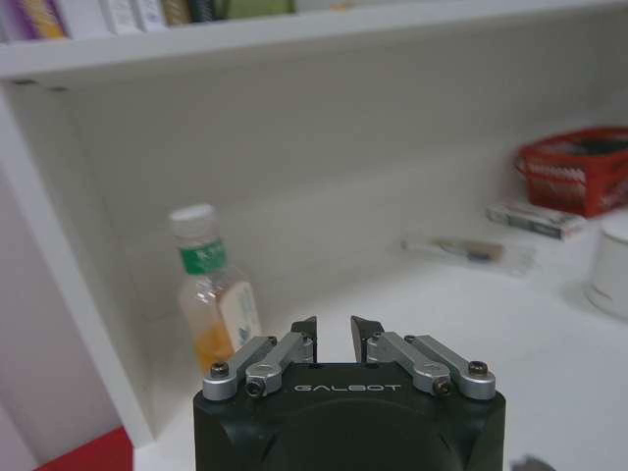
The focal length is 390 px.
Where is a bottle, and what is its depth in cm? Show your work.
Pixel: (211, 286)
Edge pixels: (179, 295), (241, 274)
Size in the image = sqrt((241 - 179)^2 + (295 - 274)^2) = 65 px
Physical size: about 6.2 cm
Distance from the camera = focal length * physical size / size in the image = 390 * 6.2 / 65 = 37.2 cm
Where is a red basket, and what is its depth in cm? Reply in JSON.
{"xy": [577, 169], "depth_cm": 64.4}
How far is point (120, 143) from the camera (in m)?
0.49
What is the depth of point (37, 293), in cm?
51.1
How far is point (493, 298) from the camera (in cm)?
50.8
